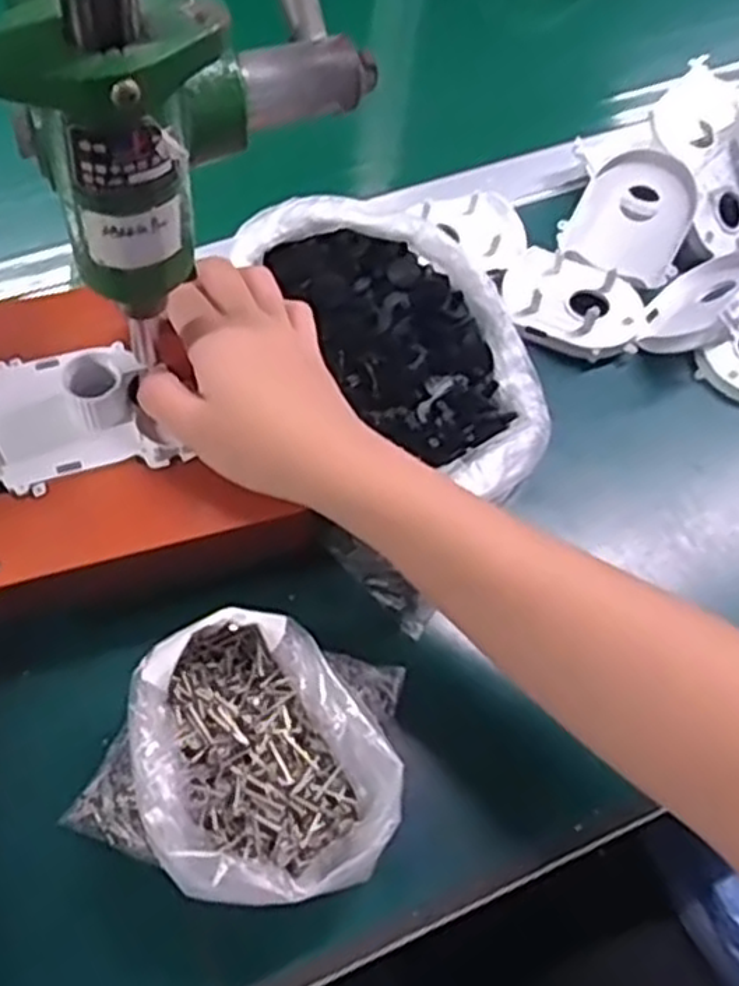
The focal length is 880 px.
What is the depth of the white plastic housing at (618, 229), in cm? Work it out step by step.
Edge pixels: (660, 150), (605, 271)
Actual size ≈ 8.4 cm
Size in pixels = √((660 - 605)² + (271 - 150)²) = 133 px
Depth = focal length · actual size / size in pixels = 880 · 8.4 / 133 = 55.6 cm
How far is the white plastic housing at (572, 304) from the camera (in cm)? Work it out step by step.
Edge pixels: (500, 280), (639, 331)
Actual size ≈ 9.1 cm
Size in pixels = √((639 - 500)² + (331 - 280)²) = 148 px
Depth = focal length · actual size / size in pixels = 880 · 9.1 / 148 = 54.1 cm
